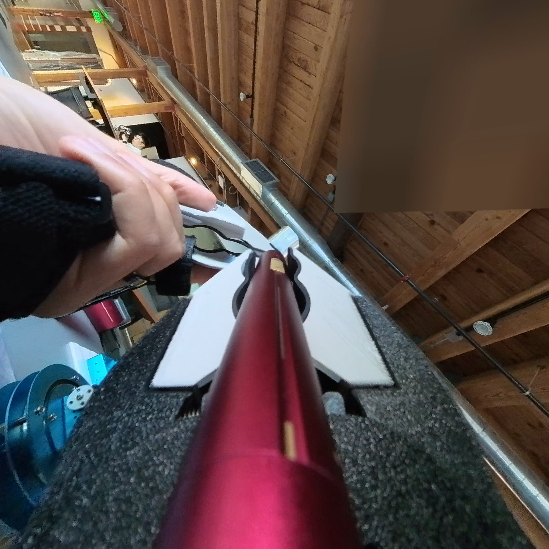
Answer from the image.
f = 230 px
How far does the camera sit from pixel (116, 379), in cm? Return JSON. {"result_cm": 6.4}
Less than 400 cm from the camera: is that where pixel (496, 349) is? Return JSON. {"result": true}
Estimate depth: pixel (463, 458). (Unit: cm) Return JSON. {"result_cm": 4.9}
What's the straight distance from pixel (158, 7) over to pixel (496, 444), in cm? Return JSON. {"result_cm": 861.4}
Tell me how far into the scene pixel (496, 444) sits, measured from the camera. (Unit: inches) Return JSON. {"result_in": 82.3}
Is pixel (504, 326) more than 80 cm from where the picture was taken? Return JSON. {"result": true}
